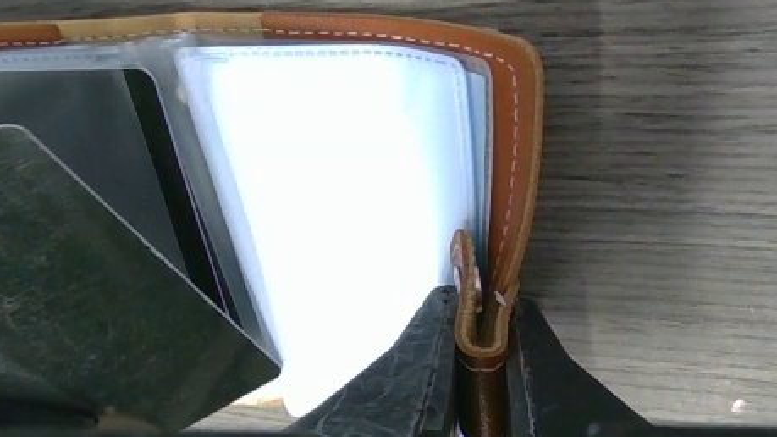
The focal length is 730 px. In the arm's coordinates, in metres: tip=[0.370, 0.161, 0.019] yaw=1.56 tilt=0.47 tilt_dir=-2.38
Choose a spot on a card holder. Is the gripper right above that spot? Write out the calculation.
Card holder: at (102, 63)
Going straight down, the gripper lands at: (494, 291)
Offset right in the picture ≈ -0.074 m
Offset up in the picture ≈ 0.046 m
Picture right, in the arm's axes = (cos(yaw), sin(yaw)) = (cos(1.56), sin(1.56)) = (0.011, 1.000)
Picture up, in the arm's axes = (-sin(yaw), cos(yaw)) = (-1.000, 0.011)
Move = offset right * picture right + offset up * picture up = -0.074 * (0.011, 1.000) + 0.046 * (-1.000, 0.011) = (-0.047, -0.073) m
New position = tip + move = (0.370, 0.161) + (-0.047, -0.073) = (0.323, 0.088) m
Distance to move = sqrt((-0.047)^2 + (-0.073)^2) = 0.087 m
Lined up (within 0.02 m)? 0.087 >= 0.02, so no
